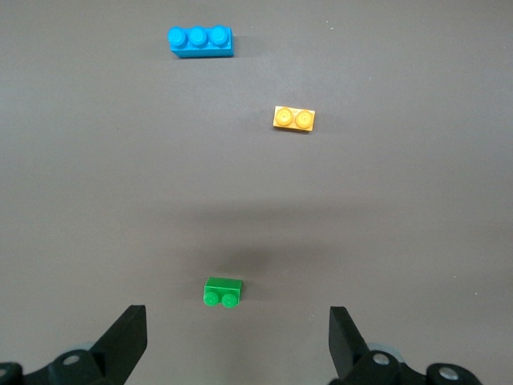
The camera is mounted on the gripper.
Operator question: is the yellow block on the right of the gripper? True or false?
=> True.
Operator question: is the longer blue three-stud brick @ (196, 42) on the right of the gripper? True or false?
=> False.
Operator question: is the green brick @ (223, 290) on the right of the gripper? True or false?
=> False.
